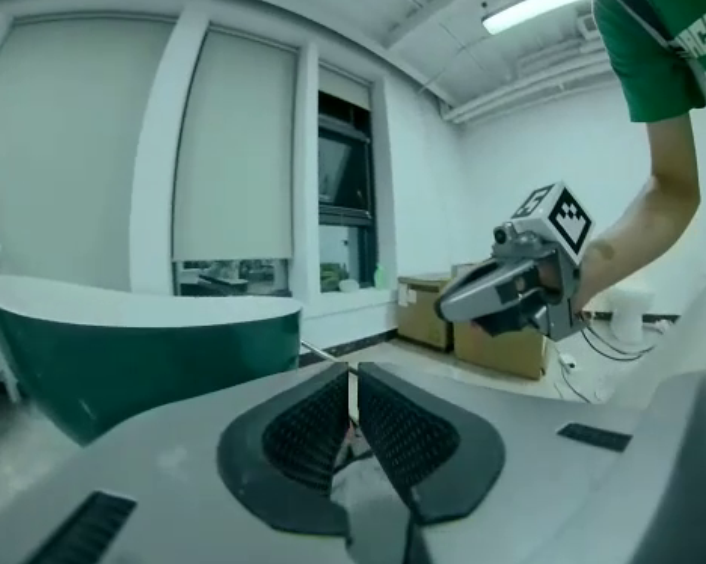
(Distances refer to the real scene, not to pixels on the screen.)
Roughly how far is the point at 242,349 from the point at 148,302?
65.3cm

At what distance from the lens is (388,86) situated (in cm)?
178.7

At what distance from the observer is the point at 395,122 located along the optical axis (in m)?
1.865

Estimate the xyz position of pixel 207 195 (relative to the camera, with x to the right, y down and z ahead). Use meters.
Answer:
(-0.907, -0.518, 1.198)

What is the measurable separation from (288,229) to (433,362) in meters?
1.360

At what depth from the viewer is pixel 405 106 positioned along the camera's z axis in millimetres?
1938

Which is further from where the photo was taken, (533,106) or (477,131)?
(477,131)

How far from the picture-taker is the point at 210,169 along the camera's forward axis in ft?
3.882

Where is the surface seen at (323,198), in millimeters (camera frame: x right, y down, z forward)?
(-252, -713, 1843)

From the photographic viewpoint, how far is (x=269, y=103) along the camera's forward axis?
4.361 feet

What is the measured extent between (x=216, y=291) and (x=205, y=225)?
0.481 metres

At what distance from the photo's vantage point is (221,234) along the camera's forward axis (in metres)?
1.281

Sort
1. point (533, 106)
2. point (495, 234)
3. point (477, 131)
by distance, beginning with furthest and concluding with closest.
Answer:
point (477, 131)
point (533, 106)
point (495, 234)

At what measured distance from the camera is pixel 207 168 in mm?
1172

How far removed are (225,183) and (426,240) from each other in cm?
181.2

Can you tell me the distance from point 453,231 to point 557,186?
2.508 meters

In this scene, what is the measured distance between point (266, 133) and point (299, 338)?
4.649ft

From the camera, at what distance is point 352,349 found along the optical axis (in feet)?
5.666

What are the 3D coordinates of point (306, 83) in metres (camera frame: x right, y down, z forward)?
(-0.347, -1.479, 1.311)

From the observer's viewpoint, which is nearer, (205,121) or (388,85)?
(205,121)

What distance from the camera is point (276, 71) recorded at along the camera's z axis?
4.290 feet

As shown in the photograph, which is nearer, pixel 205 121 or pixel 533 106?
pixel 205 121

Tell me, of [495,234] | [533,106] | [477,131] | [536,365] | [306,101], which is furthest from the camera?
[477,131]
